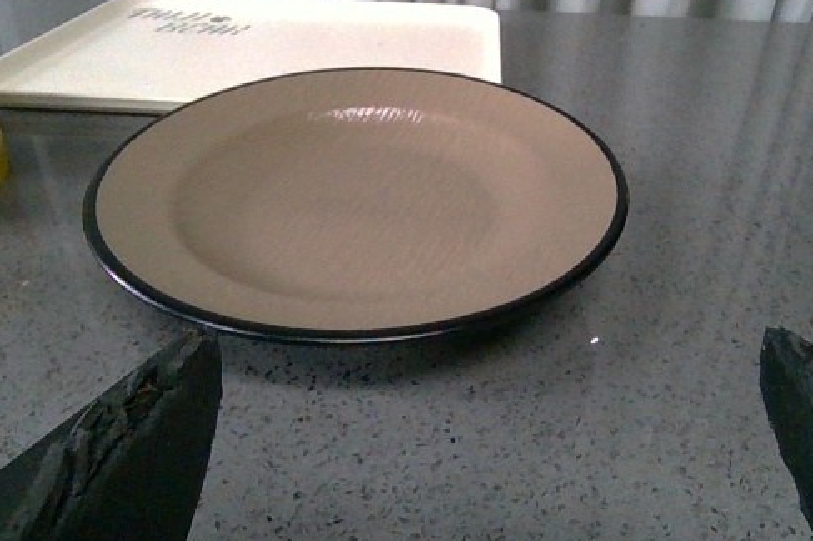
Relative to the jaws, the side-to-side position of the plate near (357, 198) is 0.042 meters to the left.
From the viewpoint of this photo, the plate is 0.331 meters away.
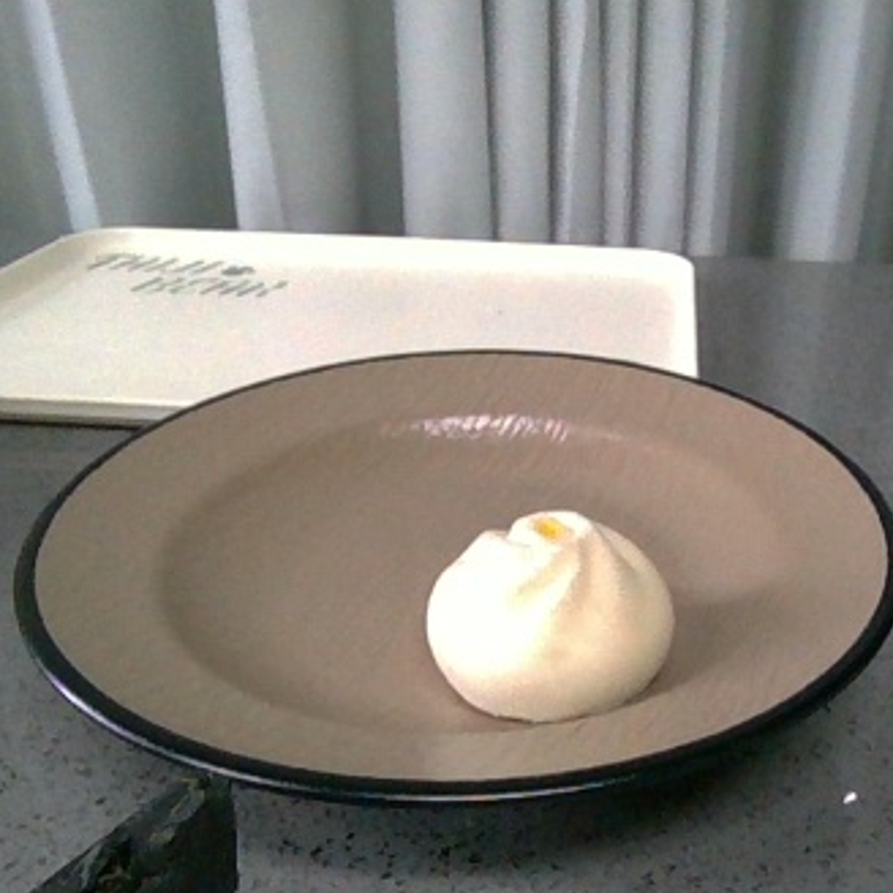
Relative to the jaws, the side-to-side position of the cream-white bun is 0.012 meters to the left.
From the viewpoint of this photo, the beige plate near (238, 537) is 0.319 meters away.
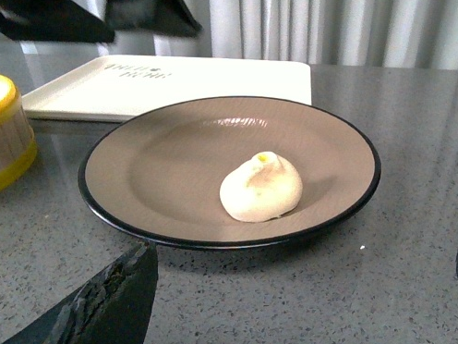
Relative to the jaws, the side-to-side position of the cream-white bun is 0.014 meters to the left.
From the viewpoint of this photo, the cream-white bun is 0.237 meters away.
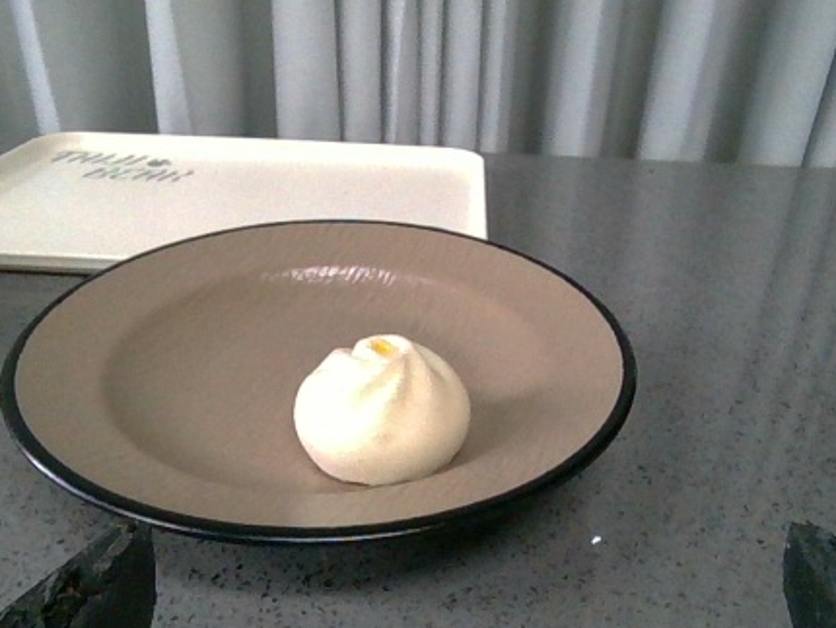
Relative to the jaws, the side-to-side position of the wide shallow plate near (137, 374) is 0.108 meters to the left.
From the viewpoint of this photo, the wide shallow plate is 0.303 meters away.
